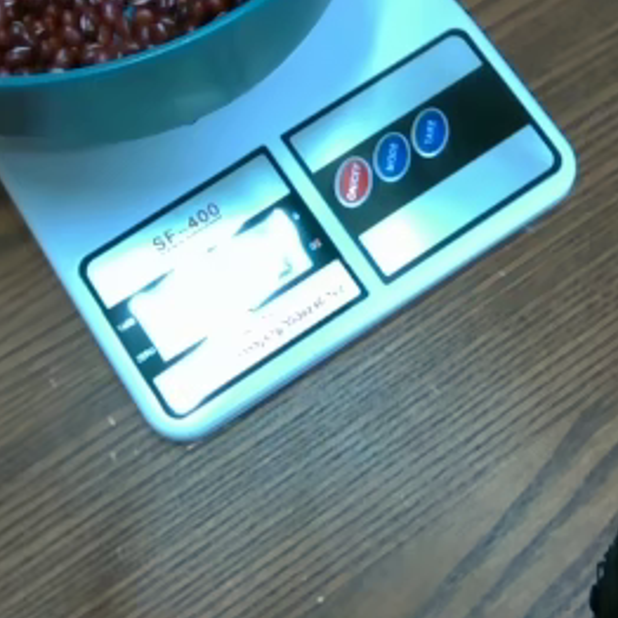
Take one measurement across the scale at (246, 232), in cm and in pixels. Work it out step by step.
Actual size ≈ 15.2 cm
Edge pixels: (72, 296), (486, 37)
Size in pixels = √((486 − 72)² + (296 − 37)²) = 488 px
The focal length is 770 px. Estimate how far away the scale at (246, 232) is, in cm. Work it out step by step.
Distance = focal length × actual size / size in pixels = 770 × 15.2 / 488 = 24.0 cm
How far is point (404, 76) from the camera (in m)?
0.240
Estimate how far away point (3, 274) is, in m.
0.251
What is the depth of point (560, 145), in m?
0.234
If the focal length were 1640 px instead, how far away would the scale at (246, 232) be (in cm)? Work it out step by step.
Distance = focal length × actual size / size in pixels = 1640 × 15.2 / 488 = 51.1 cm
